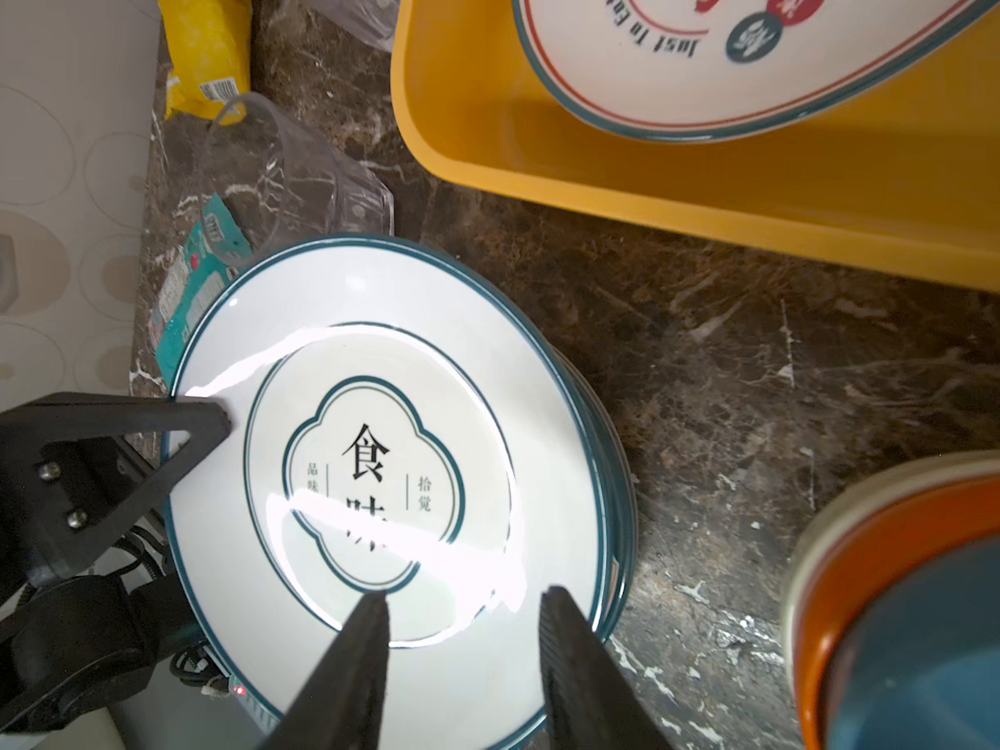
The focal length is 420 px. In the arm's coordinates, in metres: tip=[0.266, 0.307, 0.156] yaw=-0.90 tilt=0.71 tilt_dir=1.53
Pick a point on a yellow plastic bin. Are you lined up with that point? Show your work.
Yellow plastic bin: pixel (917, 183)
Where the gripper would land if lowered straight down: (555, 525)
Error right in the picture ≈ 0.107 m
Error up in the picture ≈ 0.112 m
Picture right, in the arm's axes = (cos(yaw), sin(yaw)) = (cos(-0.90), sin(-0.90)) = (0.622, -0.783)
Picture up, in the arm's axes = (-sin(yaw), cos(yaw)) = (0.783, 0.622)
Move = error right × picture right + error up × picture up = 0.107 × (0.622, -0.783) + 0.112 × (0.783, 0.622) = (0.154, -0.014) m
New position = tip + move = (0.266, 0.307) + (0.154, -0.014) = (0.420, 0.293) m
Length of the move = √(0.154² + (-0.014)²) = 0.155 m
Lined up (within 0.02 m)? 0.155 ≥ 0.02, so no
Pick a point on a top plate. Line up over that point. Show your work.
Top plate: pixel (659, 69)
Where the gripper would land if lowered straight down: (555, 525)
Error right in the picture ≈ 0.023 m
Error up in the picture ≈ 0.172 m
Picture right, in the arm's axes = (cos(yaw), sin(yaw)) = (cos(-0.90), sin(-0.90)) = (0.622, -0.783)
Picture up, in the arm's axes = (-sin(yaw), cos(yaw)) = (0.783, 0.622)
Move = error right × picture right + error up × picture up = 0.023 × (0.622, -0.783) + 0.172 × (0.783, 0.622) = (0.149, 0.089) m
New position = tip + move = (0.266, 0.307) + (0.149, 0.089) = (0.415, 0.396) m
Length of the move = √(0.149² + 0.089²) = 0.174 m
Lined up before moving (within 0.02 m)? 0.174 ≥ 0.02, so no
